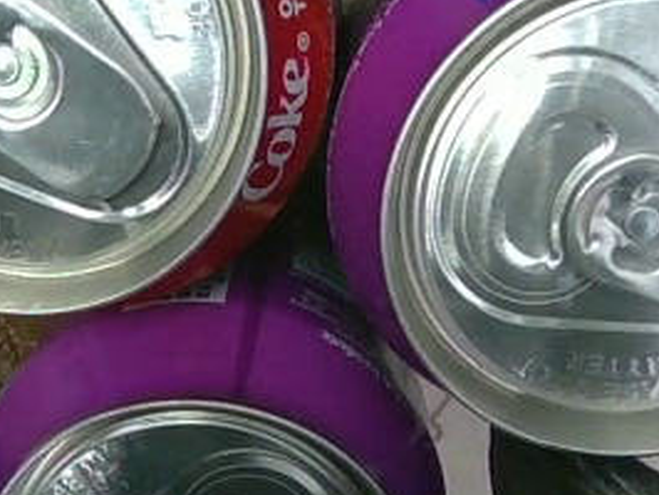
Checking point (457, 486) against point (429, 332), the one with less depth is point (429, 332).
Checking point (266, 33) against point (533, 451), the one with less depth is point (266, 33).
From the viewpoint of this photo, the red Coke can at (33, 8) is nine centimetres away.
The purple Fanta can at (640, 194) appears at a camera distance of ten centimetres.
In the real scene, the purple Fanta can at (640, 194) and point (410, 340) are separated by three centimetres, point to point.
